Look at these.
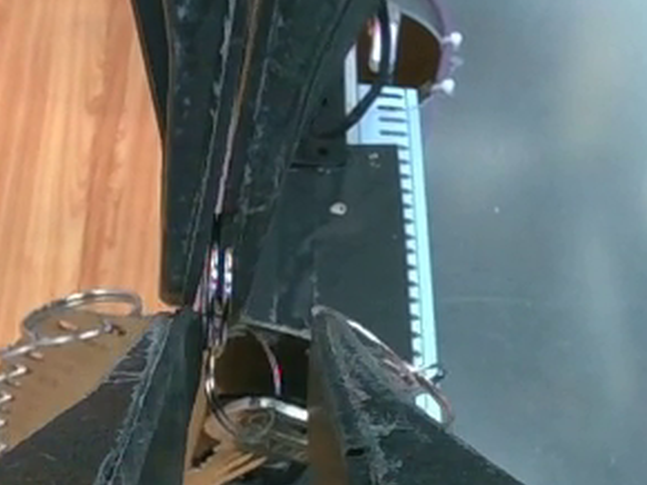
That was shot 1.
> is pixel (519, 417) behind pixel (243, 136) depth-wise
yes
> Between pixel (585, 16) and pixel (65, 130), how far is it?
roughly 37.6cm
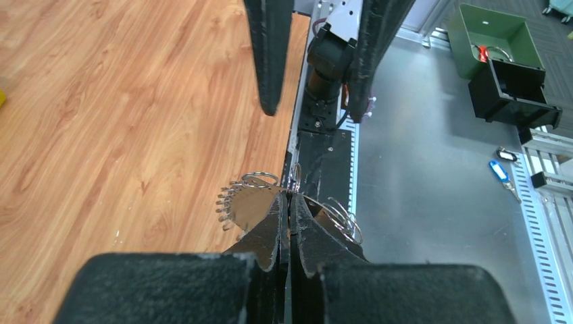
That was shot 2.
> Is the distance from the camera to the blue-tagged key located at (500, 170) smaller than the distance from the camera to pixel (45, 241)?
no
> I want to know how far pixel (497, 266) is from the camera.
roughly 49.1cm
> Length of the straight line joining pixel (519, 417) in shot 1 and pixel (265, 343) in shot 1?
roughly 38.9cm
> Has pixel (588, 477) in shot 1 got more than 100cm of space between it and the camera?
no
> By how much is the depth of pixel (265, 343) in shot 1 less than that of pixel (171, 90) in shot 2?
36.9cm
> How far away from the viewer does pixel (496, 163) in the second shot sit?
roughly 59.3cm
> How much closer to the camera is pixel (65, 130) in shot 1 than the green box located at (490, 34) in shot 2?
20.6cm
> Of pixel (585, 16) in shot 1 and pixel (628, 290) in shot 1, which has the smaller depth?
pixel (628, 290) in shot 1
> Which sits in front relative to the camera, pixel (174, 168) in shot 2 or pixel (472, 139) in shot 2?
pixel (174, 168) in shot 2
